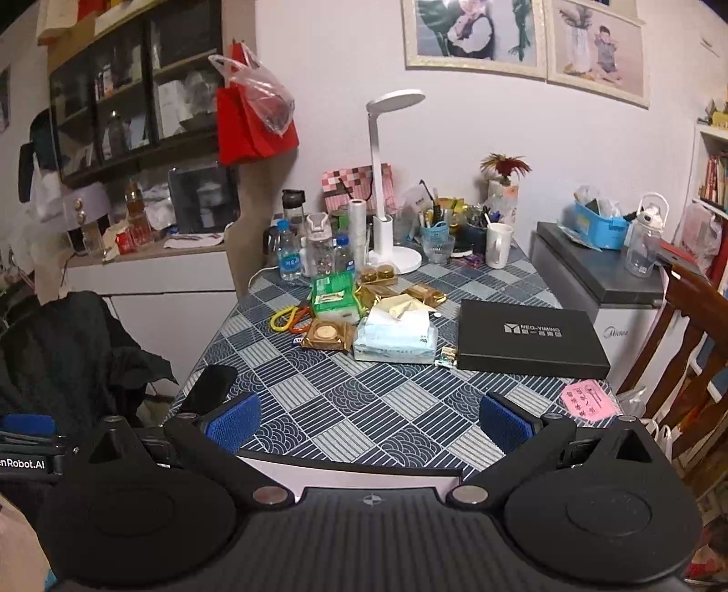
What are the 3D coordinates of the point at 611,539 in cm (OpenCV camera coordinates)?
(3.7, 3.5, 3.4)

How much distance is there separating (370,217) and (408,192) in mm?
148

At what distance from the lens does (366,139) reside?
43.49 inches

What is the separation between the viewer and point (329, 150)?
3.727 ft

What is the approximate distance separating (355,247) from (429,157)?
1.668ft

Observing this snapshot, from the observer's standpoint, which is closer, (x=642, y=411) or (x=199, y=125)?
(x=642, y=411)

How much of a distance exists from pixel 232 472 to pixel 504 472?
0.184 feet

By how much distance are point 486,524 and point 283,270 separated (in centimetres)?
95.2

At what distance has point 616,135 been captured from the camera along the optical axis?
0.956m

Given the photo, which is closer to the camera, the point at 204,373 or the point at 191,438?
the point at 191,438

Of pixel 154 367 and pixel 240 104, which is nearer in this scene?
pixel 154 367

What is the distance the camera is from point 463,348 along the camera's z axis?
628 mm

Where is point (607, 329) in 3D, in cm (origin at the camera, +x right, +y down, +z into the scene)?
(67.9, 4.6, 81.0)

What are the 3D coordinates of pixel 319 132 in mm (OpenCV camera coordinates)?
(-192, -656, 1099)

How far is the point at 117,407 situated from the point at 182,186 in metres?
0.766

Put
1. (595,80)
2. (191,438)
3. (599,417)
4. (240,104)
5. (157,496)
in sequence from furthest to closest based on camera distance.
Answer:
(595,80)
(240,104)
(599,417)
(191,438)
(157,496)

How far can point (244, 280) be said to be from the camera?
106.2cm

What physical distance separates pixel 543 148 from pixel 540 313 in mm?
749

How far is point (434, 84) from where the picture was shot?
3.205 feet

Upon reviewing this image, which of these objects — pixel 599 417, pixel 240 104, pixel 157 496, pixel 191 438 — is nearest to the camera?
pixel 157 496

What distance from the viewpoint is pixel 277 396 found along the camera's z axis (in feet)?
1.947

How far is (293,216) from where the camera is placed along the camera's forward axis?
1048 millimetres

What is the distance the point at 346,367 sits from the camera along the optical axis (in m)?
0.654
